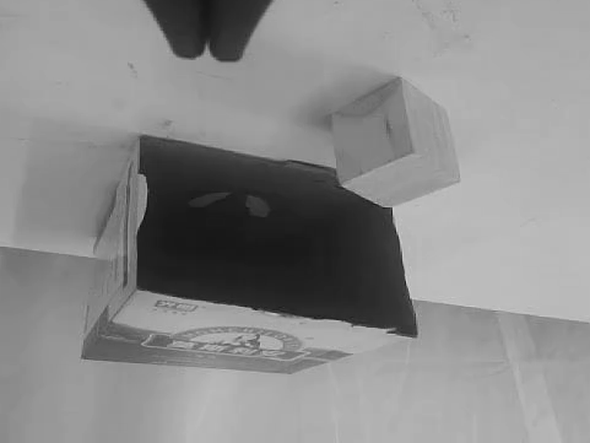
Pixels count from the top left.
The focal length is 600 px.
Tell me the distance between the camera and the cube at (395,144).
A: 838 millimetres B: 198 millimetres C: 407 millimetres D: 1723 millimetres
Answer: C
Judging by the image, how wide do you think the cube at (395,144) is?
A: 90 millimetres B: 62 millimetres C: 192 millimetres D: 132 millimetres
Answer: A
